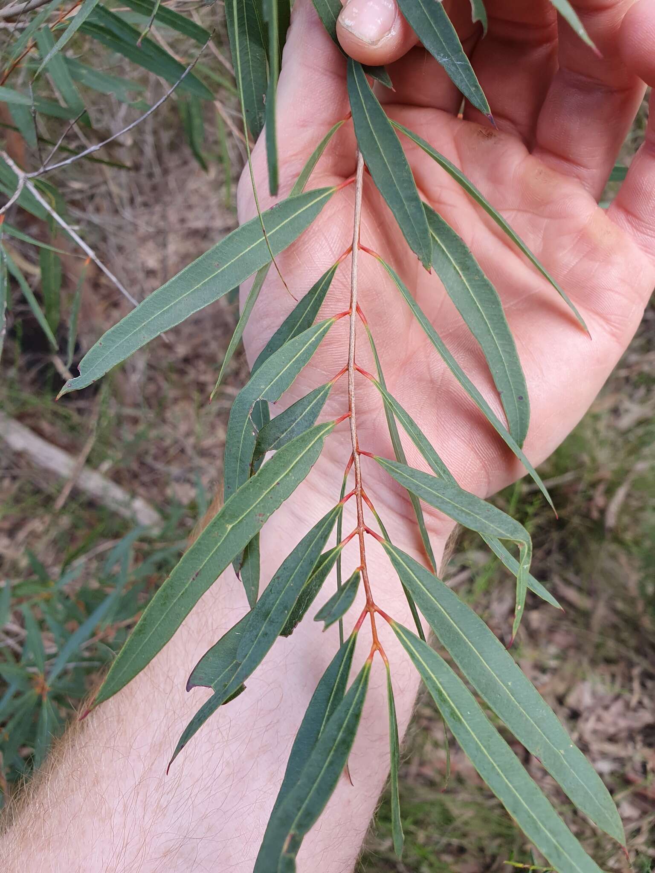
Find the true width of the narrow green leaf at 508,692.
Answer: 1.1 cm
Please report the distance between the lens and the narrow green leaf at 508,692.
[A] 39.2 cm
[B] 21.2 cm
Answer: [B]
